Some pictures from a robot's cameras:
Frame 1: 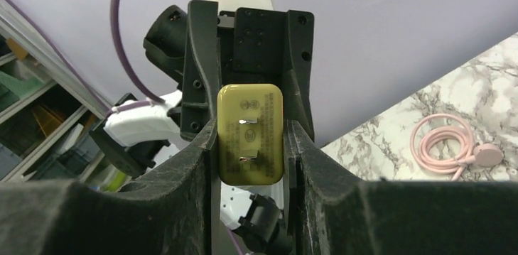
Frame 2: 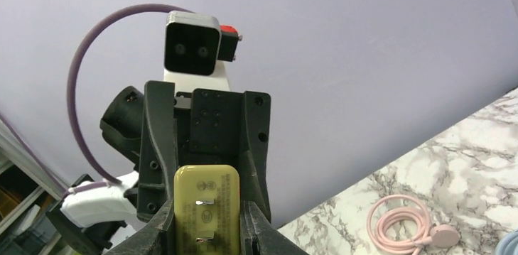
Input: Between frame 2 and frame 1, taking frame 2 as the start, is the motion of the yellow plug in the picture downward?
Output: No.
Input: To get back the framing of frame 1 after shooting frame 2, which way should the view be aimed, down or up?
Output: Down.
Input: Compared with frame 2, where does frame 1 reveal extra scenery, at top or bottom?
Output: Bottom.
